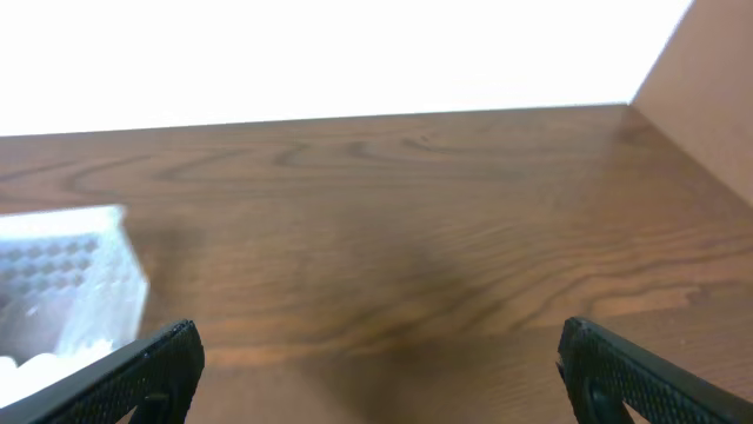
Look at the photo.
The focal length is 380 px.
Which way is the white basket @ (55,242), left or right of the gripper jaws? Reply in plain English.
Should be left.
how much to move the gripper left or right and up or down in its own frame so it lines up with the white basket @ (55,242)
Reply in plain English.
Go 24.7 centimetres left and 7.3 centimetres down.
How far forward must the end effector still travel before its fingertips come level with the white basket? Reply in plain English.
18.2 centimetres from the fingertips.
